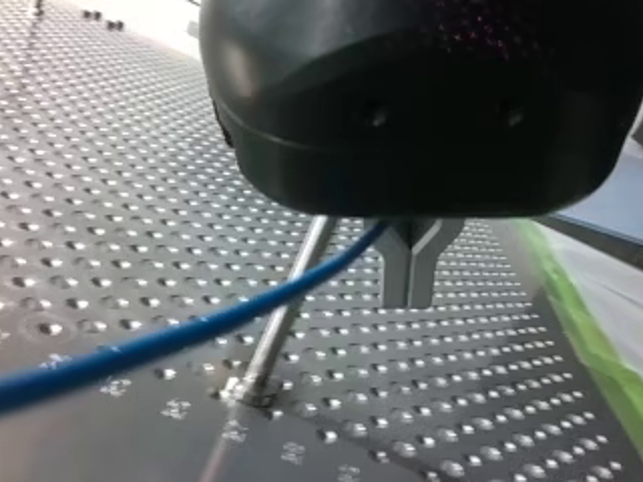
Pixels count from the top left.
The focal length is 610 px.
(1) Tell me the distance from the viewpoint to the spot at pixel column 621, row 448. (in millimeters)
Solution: approximately 293 mm
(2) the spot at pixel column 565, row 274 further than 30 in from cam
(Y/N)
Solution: N
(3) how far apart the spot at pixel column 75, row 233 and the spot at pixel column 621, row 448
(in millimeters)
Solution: approximately 278 mm
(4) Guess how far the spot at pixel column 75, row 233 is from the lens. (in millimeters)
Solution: approximately 274 mm
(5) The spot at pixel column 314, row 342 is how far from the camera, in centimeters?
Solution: approximately 27 cm
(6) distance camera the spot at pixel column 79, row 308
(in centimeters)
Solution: approximately 23 cm
